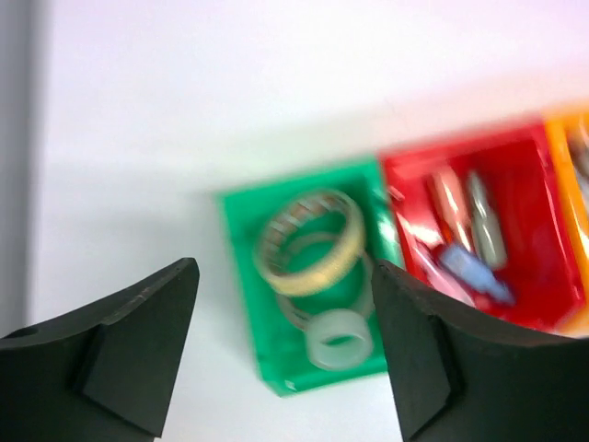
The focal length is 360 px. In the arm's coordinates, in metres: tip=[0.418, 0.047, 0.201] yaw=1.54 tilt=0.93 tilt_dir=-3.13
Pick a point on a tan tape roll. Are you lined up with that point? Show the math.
Tan tape roll: pixel (311, 206)
Going straight down, the gripper lands at: (301, 251)
Gap right in the picture ~ 0.010 m
Gap up in the picture ~ 0.041 m
Picture right, in the arm's axes = (cos(yaw), sin(yaw)) = (cos(1.54), sin(1.54)) = (0.031, 1.000)
Picture up, in the arm's axes = (-sin(yaw), cos(yaw)) = (-1.000, 0.031)
Move = gap right * picture right + gap up * picture up = 0.010 * (0.031, 1.000) + 0.041 * (-1.000, 0.031) = (-0.041, 0.011) m
Goal = tip + move = (0.418, 0.047) + (-0.041, 0.011) = (0.377, 0.058) m
Distance to move = sqrt((-0.041)**2 + 0.011**2) = 0.042 m
Lined up (within 0.02 m)? 0.042 >= 0.02, so no
